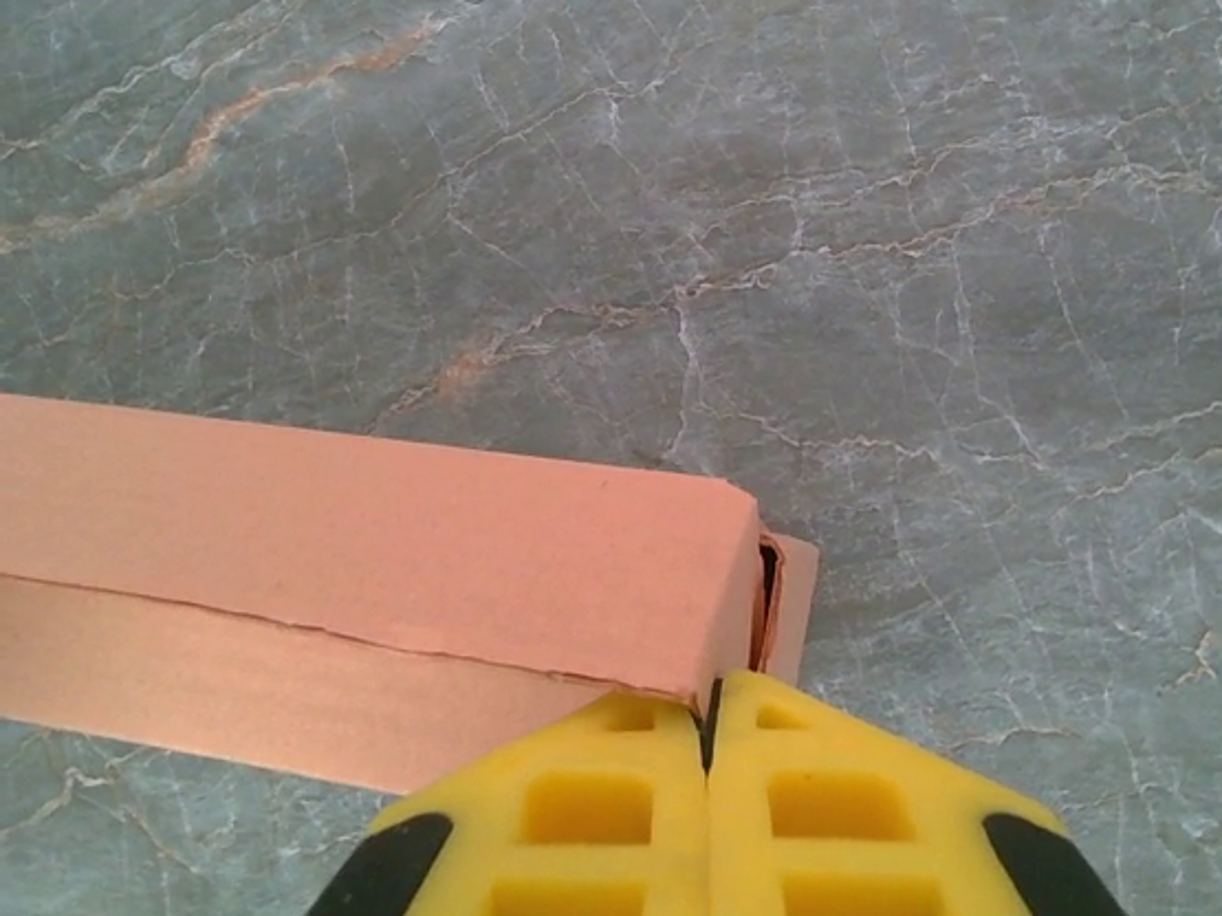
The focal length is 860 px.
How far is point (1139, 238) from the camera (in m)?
0.21
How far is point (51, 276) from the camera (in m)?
0.26
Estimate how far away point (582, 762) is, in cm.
7.0
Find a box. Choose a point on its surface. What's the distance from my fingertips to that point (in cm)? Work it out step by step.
Where the fingertips would meet: at (716, 717), depth ≈ 9.3 cm
Box: at (344, 608), depth ≈ 9.1 cm
Forward = object depth - fingertip depth = 9.1 - 9.3 = -0.2 cm
Right of the fingertips ≈ -4.0 cm
Down from the fingertips ≈ -1.2 cm
Straight-line distance = √(forward² + right² + down²) = √((-0.2)² + (-4.0)² + (-1.2)²) = 4.2 cm
